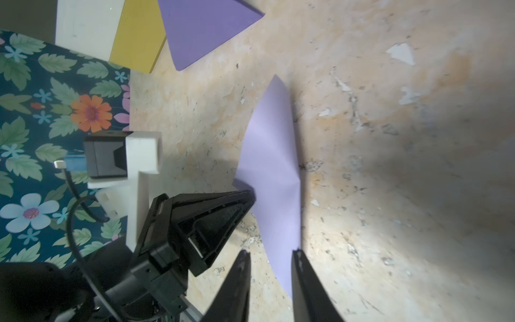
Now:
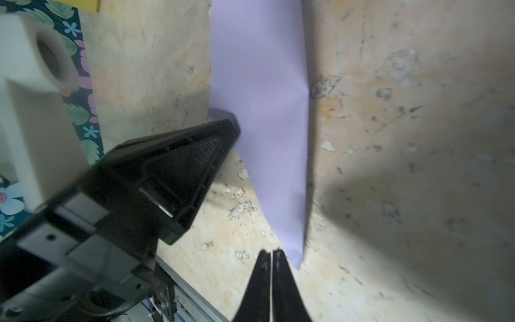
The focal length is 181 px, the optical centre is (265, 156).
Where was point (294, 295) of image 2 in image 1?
on the gripper
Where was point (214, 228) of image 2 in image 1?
[227, 255]
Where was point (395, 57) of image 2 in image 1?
[352, 158]
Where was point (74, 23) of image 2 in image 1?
[123, 72]
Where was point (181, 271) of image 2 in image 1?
[189, 295]
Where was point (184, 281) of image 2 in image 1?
[191, 303]
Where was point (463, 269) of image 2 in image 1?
[392, 290]
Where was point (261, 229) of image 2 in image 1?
[266, 257]
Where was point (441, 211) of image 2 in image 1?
[379, 251]
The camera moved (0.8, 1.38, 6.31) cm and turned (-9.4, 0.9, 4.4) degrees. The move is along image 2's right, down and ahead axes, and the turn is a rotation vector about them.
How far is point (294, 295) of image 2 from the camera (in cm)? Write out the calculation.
In image 1: it moves with the camera, so can't triangulate
Depth ≈ 6.5 cm
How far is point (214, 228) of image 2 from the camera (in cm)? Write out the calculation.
In image 1: (227, 255)
Lens distortion: small, but non-square pixels can throw off triangulation
Depth ≈ 19.4 cm
